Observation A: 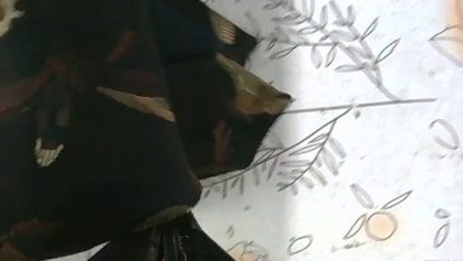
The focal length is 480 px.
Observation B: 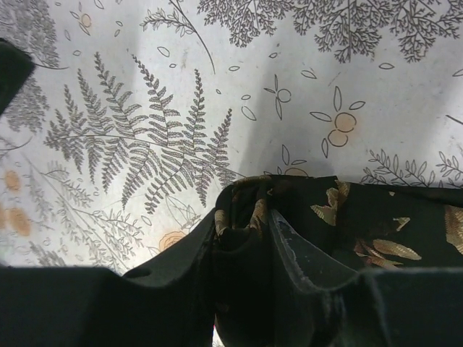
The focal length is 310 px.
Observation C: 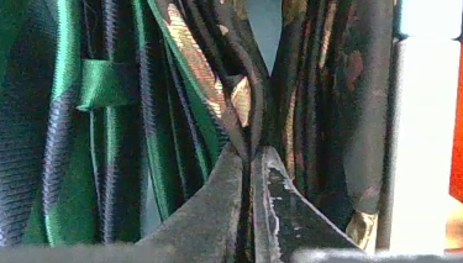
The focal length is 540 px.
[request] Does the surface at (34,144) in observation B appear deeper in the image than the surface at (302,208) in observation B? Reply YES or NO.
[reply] YES
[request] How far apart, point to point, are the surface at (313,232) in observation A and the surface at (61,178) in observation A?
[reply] Around 8.7 centimetres, point to point.
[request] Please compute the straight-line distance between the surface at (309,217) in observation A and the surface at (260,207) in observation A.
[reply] I get 1.6 centimetres.
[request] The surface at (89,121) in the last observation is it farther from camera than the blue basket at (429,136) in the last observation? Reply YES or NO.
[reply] YES
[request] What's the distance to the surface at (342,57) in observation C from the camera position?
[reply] I'd say 13.4 centimetres.
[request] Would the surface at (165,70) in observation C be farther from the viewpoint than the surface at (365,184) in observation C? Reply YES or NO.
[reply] YES
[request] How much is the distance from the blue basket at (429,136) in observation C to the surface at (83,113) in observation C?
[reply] Estimated: 9.0 centimetres.
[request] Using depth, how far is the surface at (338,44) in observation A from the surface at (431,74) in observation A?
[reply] Around 2.9 centimetres.
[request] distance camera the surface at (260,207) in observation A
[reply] 15.3 centimetres or so.
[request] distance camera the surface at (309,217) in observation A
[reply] Estimated at 15.4 centimetres.
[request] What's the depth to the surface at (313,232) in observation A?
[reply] The depth is 15.4 centimetres.
